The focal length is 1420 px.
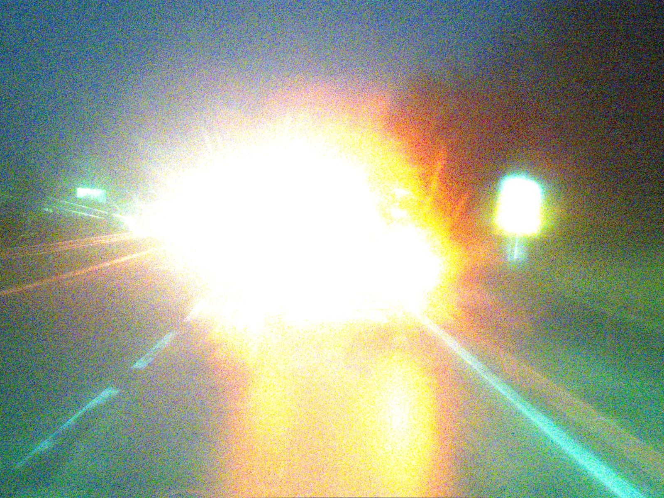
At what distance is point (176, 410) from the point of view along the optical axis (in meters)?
11.1

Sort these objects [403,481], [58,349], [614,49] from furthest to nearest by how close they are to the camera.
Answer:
[614,49]
[58,349]
[403,481]

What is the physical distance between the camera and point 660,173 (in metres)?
37.5

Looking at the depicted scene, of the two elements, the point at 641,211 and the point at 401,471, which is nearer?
the point at 401,471

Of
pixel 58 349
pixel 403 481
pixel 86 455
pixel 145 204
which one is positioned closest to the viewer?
pixel 403 481

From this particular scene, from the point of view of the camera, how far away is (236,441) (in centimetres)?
960

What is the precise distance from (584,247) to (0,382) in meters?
28.5

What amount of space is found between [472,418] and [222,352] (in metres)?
5.64

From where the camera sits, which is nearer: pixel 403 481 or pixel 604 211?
pixel 403 481

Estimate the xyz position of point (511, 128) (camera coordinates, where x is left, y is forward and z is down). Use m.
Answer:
(-5.06, 40.03, -3.37)

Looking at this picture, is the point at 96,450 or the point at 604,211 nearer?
the point at 96,450

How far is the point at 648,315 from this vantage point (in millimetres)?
21199

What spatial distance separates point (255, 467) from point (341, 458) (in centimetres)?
60

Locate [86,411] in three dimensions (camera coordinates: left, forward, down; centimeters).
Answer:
(191, 1111, 125)

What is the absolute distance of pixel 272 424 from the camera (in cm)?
1023

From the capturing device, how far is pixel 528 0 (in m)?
39.7

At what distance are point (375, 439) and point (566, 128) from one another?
102 feet

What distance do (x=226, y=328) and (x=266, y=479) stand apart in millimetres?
8119

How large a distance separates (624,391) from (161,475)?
196 inches

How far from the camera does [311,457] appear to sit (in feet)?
29.0

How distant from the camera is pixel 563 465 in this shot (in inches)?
347

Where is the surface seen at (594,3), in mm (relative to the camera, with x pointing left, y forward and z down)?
(-7205, 38838, -6689)

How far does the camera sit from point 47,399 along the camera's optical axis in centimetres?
1177
